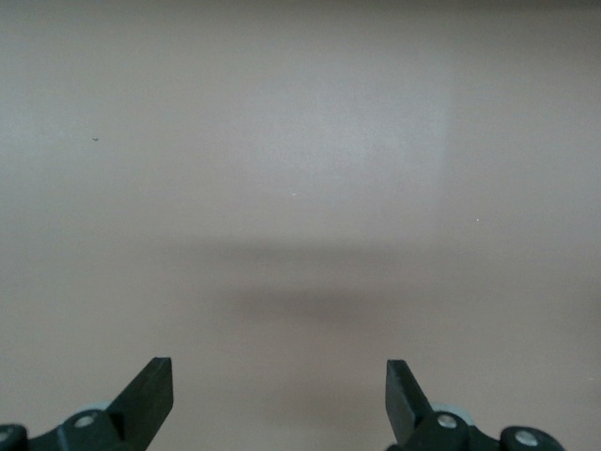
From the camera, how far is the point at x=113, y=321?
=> Somewhere near 58.1 cm.
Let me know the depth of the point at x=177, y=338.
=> I'd say 58.0 cm.
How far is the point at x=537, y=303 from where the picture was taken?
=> Depth: 54.6 cm.
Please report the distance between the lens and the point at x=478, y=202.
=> Approximately 52.9 cm.
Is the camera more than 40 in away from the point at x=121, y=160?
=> No.
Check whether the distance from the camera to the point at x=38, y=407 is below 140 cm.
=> Yes.
